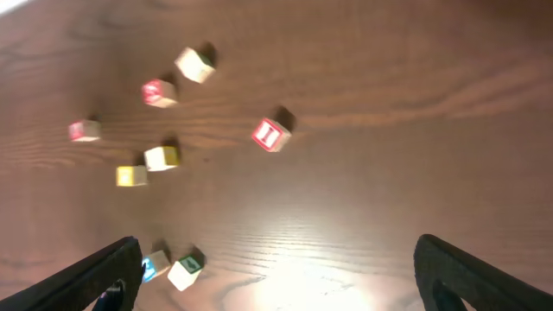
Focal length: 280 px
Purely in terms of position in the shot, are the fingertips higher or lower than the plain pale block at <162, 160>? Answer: lower
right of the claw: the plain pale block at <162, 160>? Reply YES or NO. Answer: NO
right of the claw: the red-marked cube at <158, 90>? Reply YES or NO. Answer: NO
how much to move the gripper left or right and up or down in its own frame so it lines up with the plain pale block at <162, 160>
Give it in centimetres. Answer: 16.1 centimetres to the left, 10.1 centimetres down
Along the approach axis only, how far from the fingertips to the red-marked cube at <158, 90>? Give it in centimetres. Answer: approximately 32.8 centimetres
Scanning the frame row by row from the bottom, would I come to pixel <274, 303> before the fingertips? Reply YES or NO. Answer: YES
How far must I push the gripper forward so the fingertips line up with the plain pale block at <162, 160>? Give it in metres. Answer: approximately 0.285 metres
